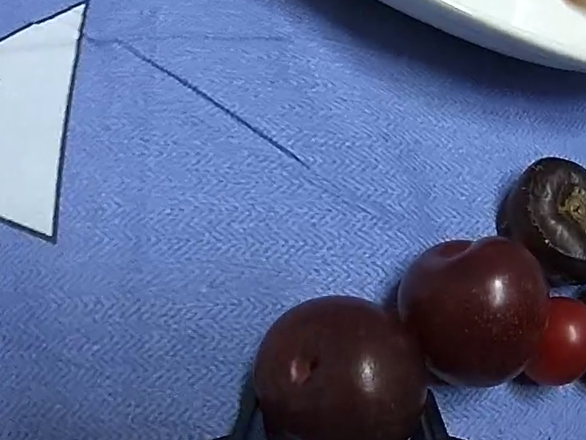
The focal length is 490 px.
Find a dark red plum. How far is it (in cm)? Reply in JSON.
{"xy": [342, 378], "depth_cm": 9.7}
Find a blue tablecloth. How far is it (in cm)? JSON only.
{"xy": [180, 215], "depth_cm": 13.2}
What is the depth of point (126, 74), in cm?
13.7
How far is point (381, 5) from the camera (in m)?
0.165
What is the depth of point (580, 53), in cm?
13.7
